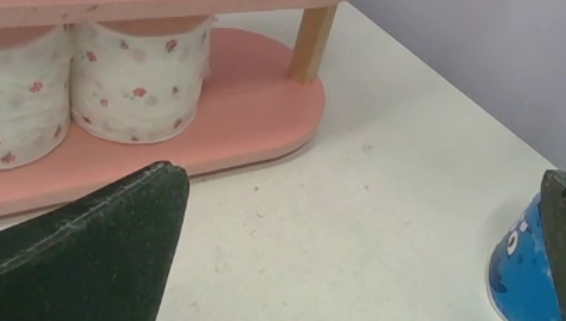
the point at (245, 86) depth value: 23.9 inches
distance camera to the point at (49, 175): 19.4 inches
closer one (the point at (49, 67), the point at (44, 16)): The point at (44, 16)
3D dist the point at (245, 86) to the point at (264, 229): 6.0 inches
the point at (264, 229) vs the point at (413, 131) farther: The point at (413, 131)
